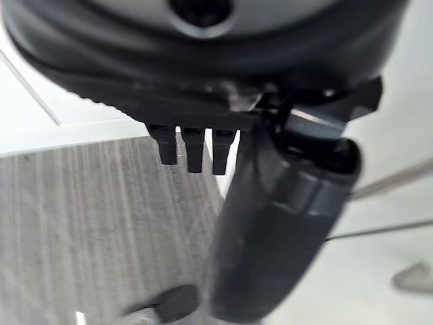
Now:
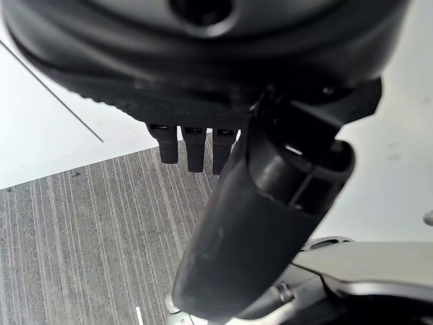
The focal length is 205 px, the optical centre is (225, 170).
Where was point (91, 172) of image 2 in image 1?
[43, 160]
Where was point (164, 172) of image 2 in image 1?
[125, 166]
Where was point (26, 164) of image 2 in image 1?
out of view
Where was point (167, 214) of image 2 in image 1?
[123, 211]
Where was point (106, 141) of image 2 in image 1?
[61, 124]
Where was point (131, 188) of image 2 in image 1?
[86, 180]
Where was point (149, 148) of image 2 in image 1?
[112, 139]
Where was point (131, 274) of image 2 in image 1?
[75, 275]
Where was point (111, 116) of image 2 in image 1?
[68, 97]
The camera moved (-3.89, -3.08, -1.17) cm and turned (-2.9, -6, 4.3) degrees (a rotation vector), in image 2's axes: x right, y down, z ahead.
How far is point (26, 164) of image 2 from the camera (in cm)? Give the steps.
Same point in image 1: out of view, so can't triangulate
Estimated depth ~ 57.9 cm
